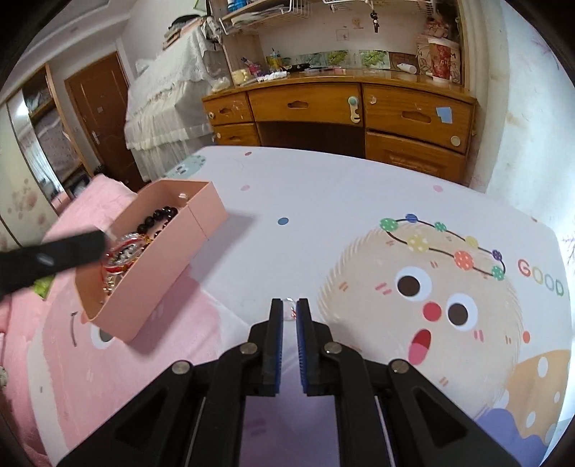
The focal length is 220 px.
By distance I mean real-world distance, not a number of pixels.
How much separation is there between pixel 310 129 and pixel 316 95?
204 mm

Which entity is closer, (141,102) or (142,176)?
(141,102)

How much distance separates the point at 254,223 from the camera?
0.220m

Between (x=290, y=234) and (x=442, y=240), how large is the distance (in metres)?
0.140

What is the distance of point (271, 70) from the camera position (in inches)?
39.66

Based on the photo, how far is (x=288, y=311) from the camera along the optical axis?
0.148 m

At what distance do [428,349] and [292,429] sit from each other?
0.097 meters

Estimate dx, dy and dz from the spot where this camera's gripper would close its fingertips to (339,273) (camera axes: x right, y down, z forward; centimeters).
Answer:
(3.7, -1.7, 3.3)

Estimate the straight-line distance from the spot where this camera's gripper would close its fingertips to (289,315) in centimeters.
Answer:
1.9

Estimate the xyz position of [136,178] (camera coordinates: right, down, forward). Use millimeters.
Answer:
(-2166, -982, 2463)

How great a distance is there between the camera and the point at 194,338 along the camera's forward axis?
0.148 meters

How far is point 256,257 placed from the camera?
190 millimetres

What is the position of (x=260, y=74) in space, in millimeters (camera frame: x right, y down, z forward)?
(-169, -1022, 993)

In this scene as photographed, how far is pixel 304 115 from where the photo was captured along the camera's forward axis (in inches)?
27.48

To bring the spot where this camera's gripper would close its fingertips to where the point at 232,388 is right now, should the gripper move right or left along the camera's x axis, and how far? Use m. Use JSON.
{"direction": "left", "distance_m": 0.018}

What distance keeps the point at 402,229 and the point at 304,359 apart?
0.493 feet

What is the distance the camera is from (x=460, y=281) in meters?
0.131

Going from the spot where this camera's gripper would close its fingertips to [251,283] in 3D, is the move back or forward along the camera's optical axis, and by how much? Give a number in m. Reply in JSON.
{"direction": "forward", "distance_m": 0.044}

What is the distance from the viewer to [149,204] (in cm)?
25.4

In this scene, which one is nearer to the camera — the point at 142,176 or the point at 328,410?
the point at 328,410

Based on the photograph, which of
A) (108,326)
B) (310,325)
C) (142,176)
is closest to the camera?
(310,325)

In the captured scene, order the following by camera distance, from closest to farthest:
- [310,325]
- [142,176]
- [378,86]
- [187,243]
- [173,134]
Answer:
[310,325], [187,243], [378,86], [173,134], [142,176]

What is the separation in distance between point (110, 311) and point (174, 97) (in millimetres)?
1317

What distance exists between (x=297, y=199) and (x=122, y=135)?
11.418ft

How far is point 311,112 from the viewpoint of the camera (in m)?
0.674

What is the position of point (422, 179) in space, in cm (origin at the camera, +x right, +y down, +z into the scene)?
(15.9, -8.0, 21.8)

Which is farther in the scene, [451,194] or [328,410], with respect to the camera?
[451,194]
